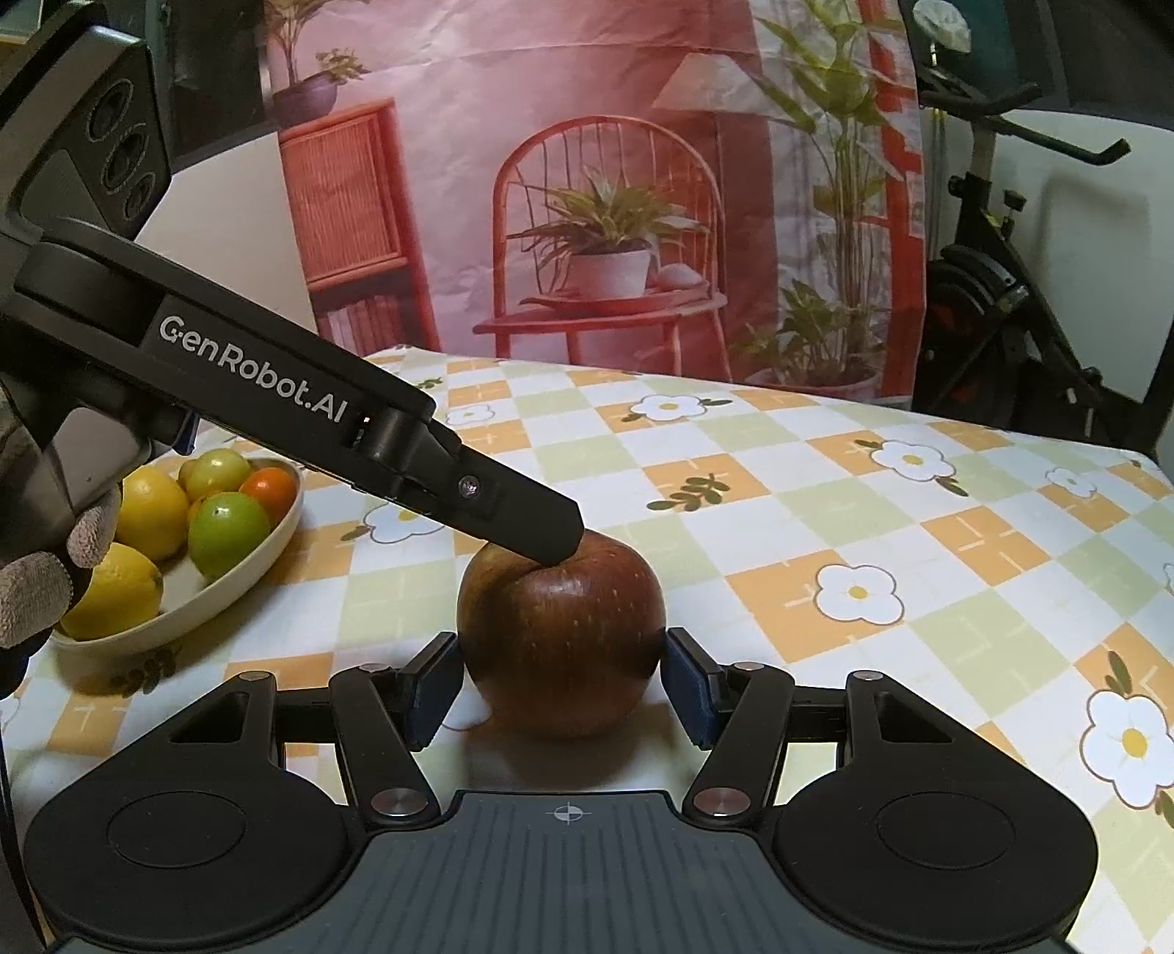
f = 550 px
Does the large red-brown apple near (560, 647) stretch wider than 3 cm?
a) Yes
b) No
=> a)
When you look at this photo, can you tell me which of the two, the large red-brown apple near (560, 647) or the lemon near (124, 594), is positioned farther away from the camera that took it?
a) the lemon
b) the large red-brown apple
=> a)
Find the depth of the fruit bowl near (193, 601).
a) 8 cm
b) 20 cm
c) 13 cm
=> b)
